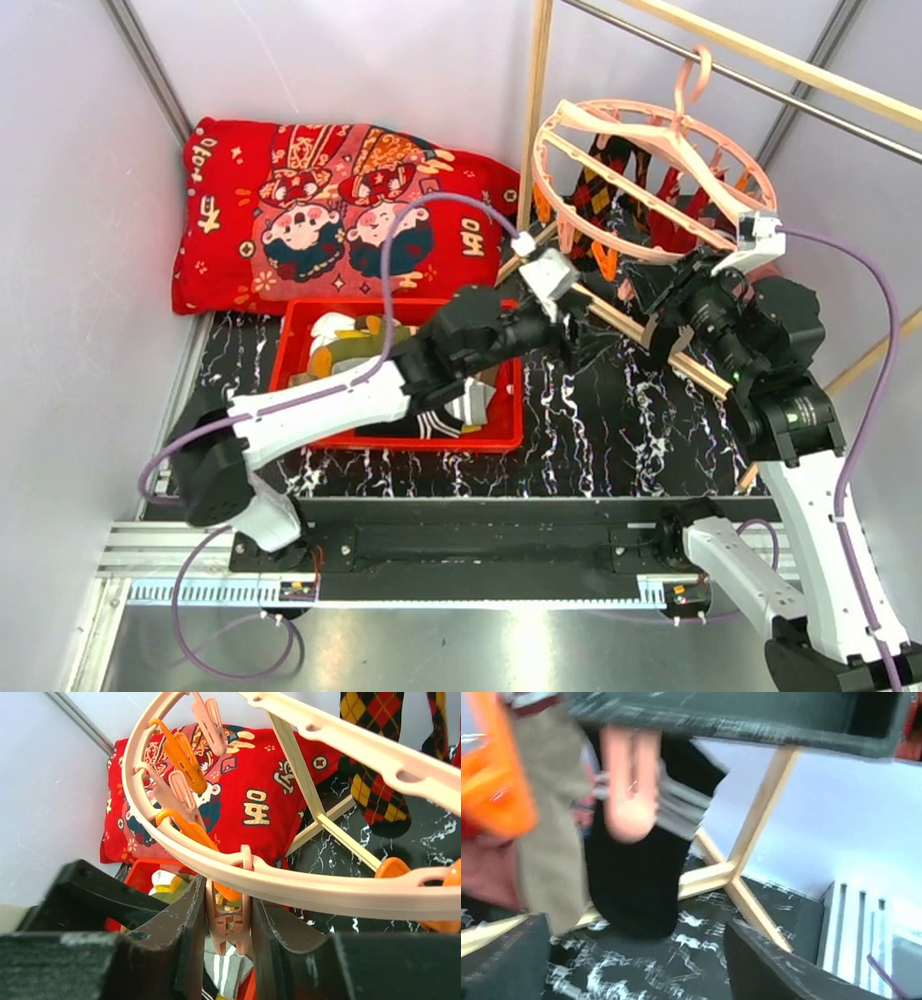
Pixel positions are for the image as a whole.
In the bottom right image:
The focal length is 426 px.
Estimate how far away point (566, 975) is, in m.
0.481
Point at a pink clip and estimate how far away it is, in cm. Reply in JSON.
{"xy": [625, 785], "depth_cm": 11.9}
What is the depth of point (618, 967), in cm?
49.8
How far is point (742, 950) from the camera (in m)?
0.125
